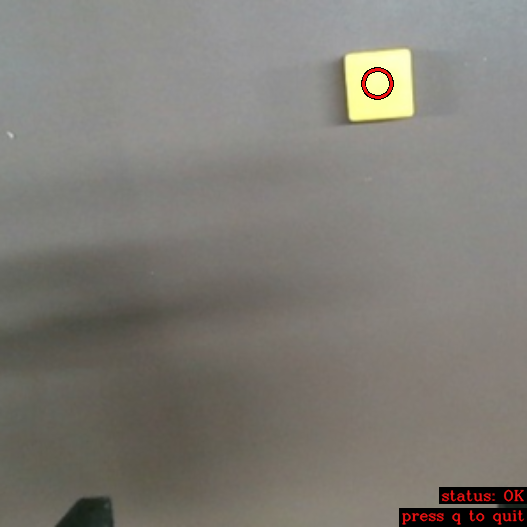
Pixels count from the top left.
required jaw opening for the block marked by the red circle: 5.2 cm
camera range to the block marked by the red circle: 49.3 cm
